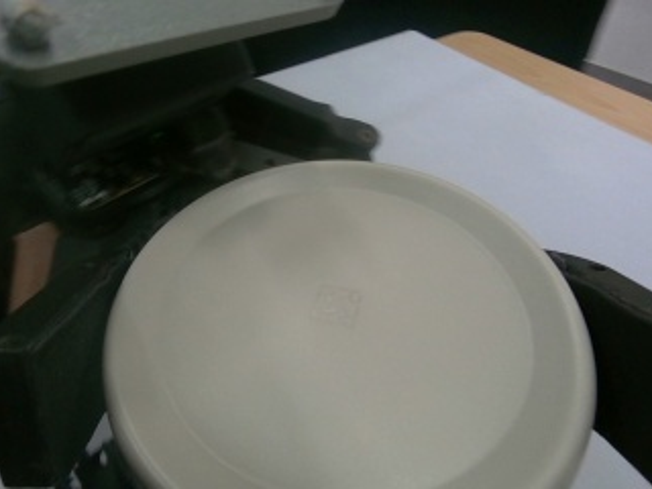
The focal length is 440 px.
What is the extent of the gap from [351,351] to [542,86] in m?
0.496

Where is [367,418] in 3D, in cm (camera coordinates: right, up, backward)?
(0.6, -2.5, -6.4)

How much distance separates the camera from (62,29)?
56 millimetres

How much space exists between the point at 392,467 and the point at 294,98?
0.101m

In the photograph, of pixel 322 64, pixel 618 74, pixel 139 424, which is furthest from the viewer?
pixel 618 74

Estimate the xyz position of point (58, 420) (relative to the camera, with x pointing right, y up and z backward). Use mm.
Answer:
(-38, -25, -60)

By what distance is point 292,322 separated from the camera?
0.073 metres

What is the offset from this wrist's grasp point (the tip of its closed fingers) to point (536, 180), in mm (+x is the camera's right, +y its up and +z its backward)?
(158, 55, -234)

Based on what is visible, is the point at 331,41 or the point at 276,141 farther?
the point at 331,41

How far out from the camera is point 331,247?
8.2cm

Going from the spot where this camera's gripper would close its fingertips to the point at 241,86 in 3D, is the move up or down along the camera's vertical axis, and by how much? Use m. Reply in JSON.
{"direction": "up", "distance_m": 0.050}

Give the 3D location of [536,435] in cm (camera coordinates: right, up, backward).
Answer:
(2.9, -2.6, -6.3)

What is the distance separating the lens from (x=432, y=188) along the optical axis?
0.303 feet

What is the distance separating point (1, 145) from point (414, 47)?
0.508 metres

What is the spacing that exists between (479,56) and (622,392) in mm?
536

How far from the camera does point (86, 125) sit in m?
0.073

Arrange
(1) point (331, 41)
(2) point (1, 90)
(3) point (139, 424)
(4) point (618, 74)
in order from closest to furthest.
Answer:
(3) point (139, 424), (2) point (1, 90), (1) point (331, 41), (4) point (618, 74)

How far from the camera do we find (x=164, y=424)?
0.061m

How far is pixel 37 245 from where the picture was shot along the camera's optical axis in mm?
105

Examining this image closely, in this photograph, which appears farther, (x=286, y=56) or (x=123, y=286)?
(x=286, y=56)

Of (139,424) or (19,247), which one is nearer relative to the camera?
(139,424)

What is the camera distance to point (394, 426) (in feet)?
0.207

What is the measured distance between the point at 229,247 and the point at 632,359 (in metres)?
0.067

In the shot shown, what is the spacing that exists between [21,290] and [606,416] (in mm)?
123

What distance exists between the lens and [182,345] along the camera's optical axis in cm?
6.9

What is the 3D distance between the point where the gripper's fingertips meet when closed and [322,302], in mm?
38

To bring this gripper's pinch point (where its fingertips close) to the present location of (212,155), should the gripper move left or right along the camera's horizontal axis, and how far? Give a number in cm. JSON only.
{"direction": "left", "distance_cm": 2.8}
